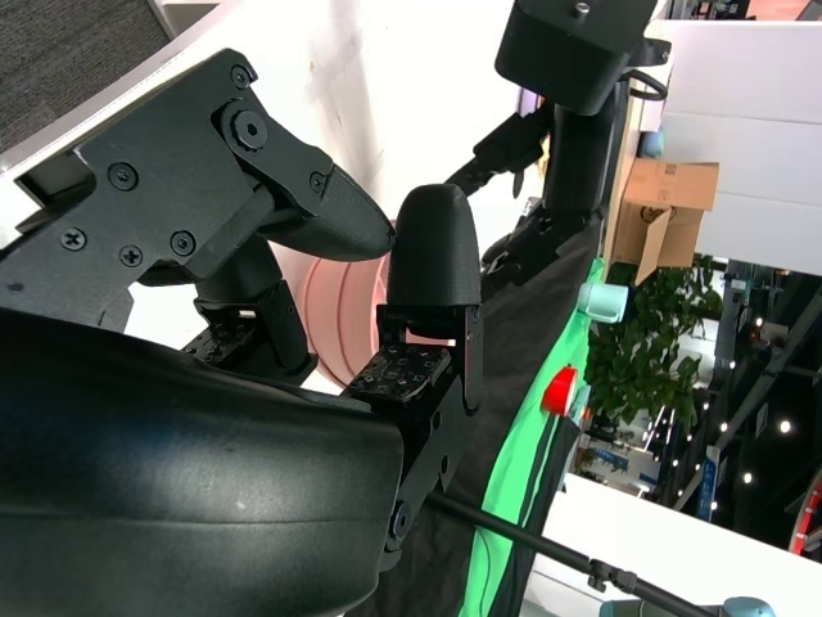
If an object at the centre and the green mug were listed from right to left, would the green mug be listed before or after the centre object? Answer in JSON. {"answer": "before"}
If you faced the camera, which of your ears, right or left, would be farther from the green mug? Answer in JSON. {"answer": "right"}
